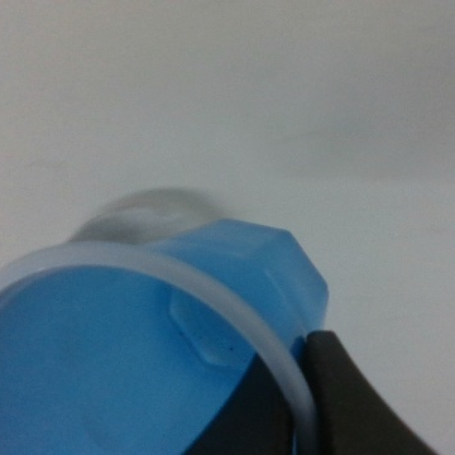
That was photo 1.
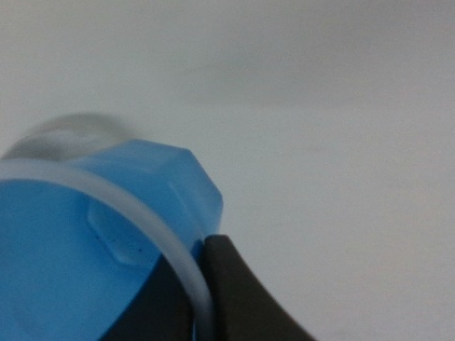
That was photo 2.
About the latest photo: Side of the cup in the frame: left.
